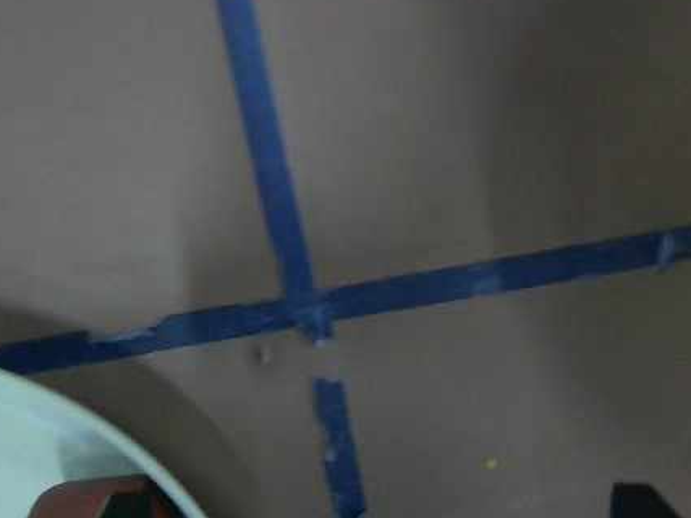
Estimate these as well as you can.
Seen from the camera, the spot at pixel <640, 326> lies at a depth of 22.4 cm.
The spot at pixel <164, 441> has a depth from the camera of 21.9 cm.
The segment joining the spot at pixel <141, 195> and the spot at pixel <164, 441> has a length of 7.2 cm.
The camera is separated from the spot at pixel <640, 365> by 22.6 cm.
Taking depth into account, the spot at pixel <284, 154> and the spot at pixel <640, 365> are 12.1 cm apart.
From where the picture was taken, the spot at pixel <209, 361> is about 21.6 cm away.
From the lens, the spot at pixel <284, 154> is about 20.7 cm away.
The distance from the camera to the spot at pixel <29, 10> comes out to 19.6 cm.
